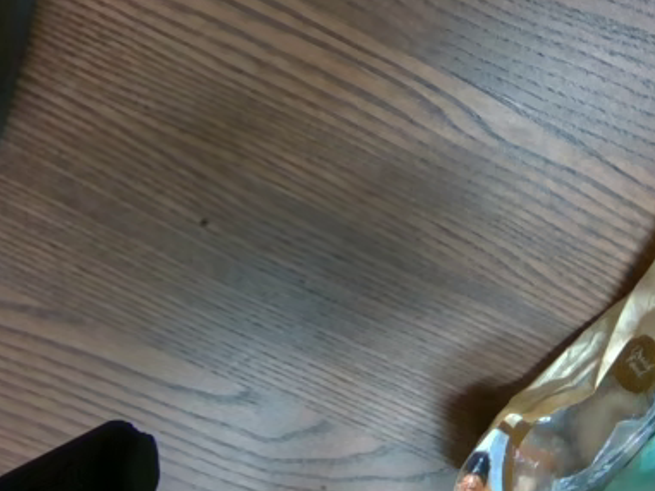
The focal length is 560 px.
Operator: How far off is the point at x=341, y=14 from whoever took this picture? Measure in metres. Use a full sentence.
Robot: The point at x=341, y=14 sits 0.215 m from the camera.
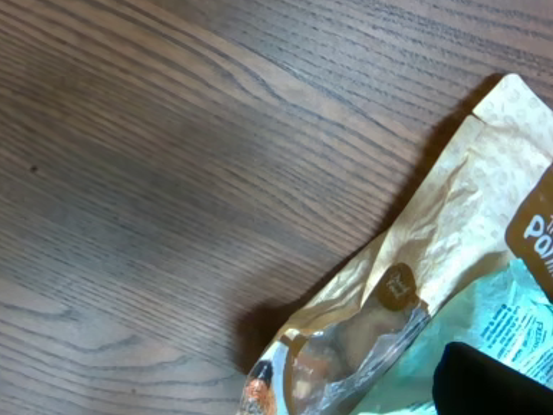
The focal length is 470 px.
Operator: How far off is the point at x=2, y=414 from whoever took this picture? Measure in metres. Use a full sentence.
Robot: The point at x=2, y=414 sits 0.258 m from the camera.
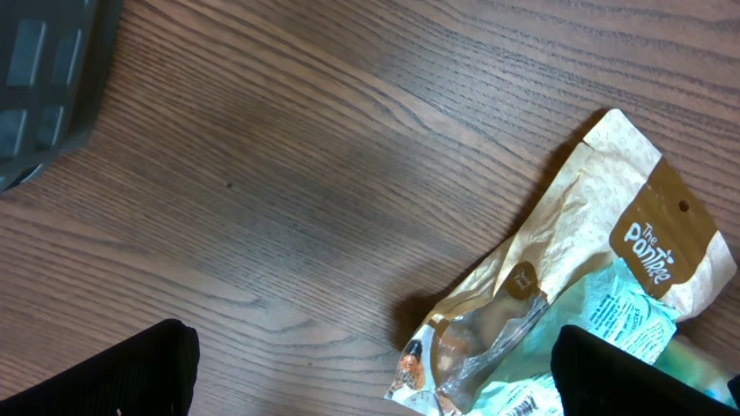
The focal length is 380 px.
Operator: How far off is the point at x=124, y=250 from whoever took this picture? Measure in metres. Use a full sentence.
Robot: The point at x=124, y=250 sits 0.245 m from the camera.
